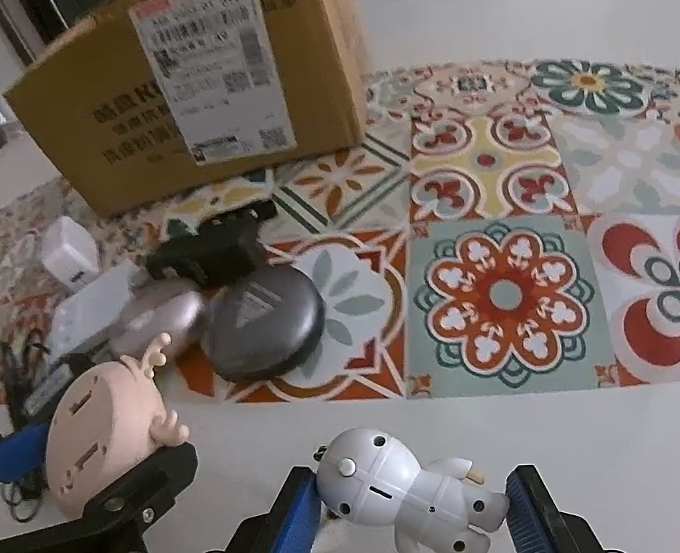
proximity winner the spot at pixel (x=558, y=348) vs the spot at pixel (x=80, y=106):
The spot at pixel (x=558, y=348).
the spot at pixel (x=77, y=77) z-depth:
23.8 centimetres.
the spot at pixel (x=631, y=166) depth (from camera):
22.7 centimetres.
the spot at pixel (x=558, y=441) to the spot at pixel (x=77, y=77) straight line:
33.9 centimetres.
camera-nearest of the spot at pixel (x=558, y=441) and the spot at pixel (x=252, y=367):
The spot at pixel (x=558, y=441).
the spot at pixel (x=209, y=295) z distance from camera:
25.5 centimetres.
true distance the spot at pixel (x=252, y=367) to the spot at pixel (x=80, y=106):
22.6 centimetres.
